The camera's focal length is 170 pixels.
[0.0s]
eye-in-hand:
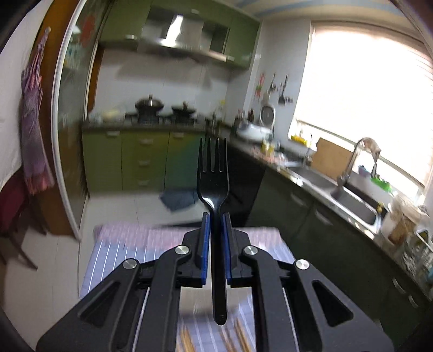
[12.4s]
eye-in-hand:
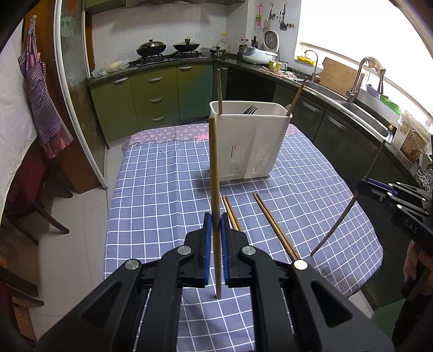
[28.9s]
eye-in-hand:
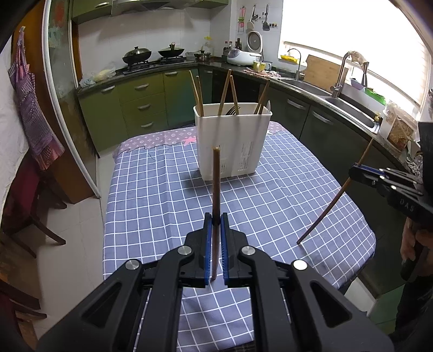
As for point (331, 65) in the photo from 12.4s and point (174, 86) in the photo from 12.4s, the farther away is point (174, 86) in the photo from 12.4s.
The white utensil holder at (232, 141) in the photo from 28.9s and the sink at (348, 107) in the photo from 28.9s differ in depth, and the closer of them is the white utensil holder.
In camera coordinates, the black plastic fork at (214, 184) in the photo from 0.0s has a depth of 141 mm.
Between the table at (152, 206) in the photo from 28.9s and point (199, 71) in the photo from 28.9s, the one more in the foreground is the table at (152, 206) in the photo from 28.9s.
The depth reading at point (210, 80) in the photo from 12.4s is 1608 mm.
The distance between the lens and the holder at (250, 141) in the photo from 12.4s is 290 mm.
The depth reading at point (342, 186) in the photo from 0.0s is 946 mm.
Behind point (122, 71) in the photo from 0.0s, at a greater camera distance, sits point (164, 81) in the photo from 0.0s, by 316 mm.
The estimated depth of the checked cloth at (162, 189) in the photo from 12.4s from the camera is 338 mm.
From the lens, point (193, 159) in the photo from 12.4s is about 408 mm away.
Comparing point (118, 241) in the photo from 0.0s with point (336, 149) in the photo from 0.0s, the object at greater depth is point (336, 149) in the photo from 0.0s.
